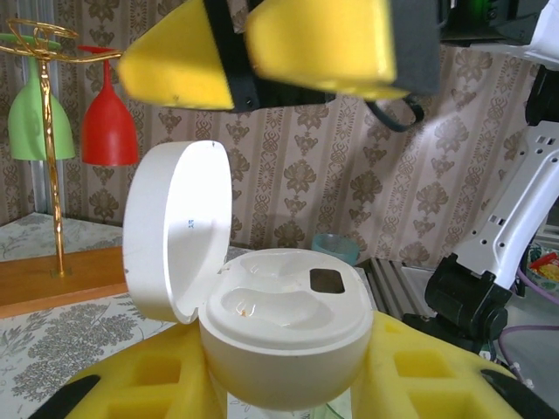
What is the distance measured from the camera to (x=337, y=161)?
69.7cm

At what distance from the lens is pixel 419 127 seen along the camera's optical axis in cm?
67.1

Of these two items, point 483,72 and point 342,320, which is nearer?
point 342,320

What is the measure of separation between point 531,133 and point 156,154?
45.8 cm

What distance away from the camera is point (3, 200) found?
649mm

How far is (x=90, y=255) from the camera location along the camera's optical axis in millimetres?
558

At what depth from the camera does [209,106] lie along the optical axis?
0.179 m

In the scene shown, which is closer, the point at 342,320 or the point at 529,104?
the point at 342,320

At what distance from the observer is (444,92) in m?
0.648

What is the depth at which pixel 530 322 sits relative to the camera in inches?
23.64

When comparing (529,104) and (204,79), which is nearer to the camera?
(204,79)

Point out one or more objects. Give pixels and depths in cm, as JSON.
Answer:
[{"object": "open case", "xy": [288, 323], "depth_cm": 6.5}]

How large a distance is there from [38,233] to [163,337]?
0.705 metres

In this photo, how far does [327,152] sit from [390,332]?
63.7 centimetres

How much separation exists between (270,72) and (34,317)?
1.622 ft

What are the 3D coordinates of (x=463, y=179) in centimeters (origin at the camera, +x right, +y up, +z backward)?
(37.3, 6.3, -69.8)

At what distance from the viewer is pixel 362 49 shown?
0.089m

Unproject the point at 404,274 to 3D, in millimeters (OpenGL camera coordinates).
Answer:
(255, -134, -706)
